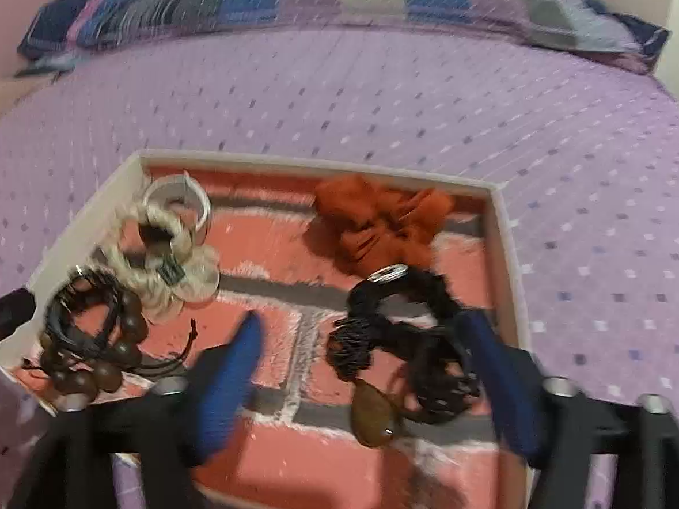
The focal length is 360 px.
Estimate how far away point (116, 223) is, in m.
0.208
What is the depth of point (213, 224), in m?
0.272
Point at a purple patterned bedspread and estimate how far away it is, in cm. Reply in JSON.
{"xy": [660, 276], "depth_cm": 23.5}
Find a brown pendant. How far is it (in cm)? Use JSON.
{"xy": [376, 422], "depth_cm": 16.3}
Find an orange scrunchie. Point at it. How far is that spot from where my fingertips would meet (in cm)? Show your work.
Where the fingertips would meet: at (363, 324), depth ~ 12.9 cm
Orange scrunchie: at (382, 227), depth ~ 23.5 cm
Ahead = object depth - fingertip depth = 23.5 - 12.9 = 10.6 cm
Right of the fingertips ~ 1.3 cm
Down from the fingertips ~ -3.6 cm
Straight-line distance = sqrt(ahead**2 + right**2 + down**2) = sqrt(10.6**2 + 1.3**2 + (-3.6)**2) = 11.3 cm
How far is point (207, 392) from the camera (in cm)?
7.0
